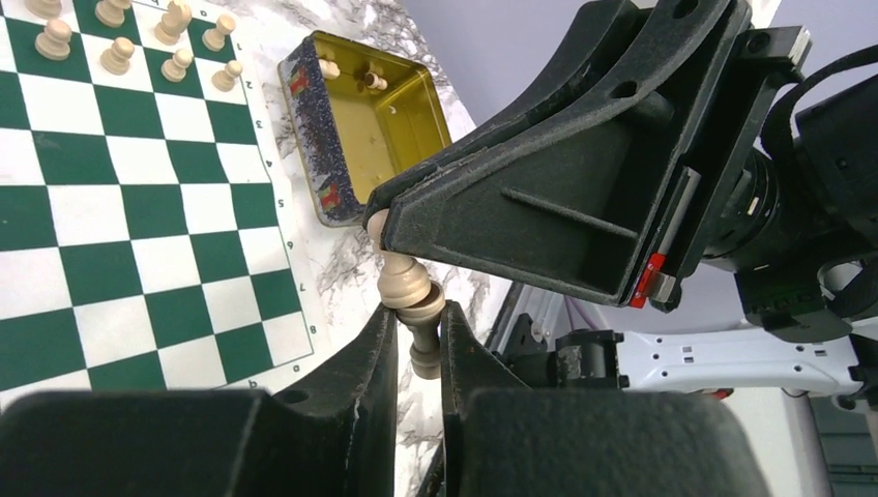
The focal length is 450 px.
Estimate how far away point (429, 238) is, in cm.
12.1
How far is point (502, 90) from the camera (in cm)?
68.2
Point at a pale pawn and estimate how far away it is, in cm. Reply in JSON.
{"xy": [117, 54], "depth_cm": 29.7}
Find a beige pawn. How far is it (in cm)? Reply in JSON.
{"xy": [53, 40], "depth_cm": 27.6}
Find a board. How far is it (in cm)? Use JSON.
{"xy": [159, 299], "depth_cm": 29.6}
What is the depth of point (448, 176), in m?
0.121
